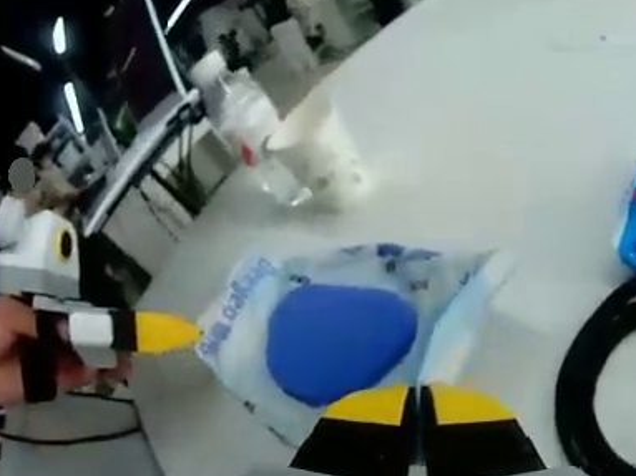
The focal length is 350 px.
| Distance (the surface at (406, 186), the surface at (233, 140)) | 17 centimeters |
| less depth (the surface at (530, 146) vs the surface at (248, 158)) | the surface at (530, 146) |
| the surface at (397, 133)–the surface at (530, 146) distance | 15 centimeters |
| distance from camera to the surface at (437, 110) | 33 centimeters |
| spatial distance the surface at (248, 158) to the surface at (321, 345) | 21 centimeters |
| the surface at (233, 140) camera distance | 32 centimeters |
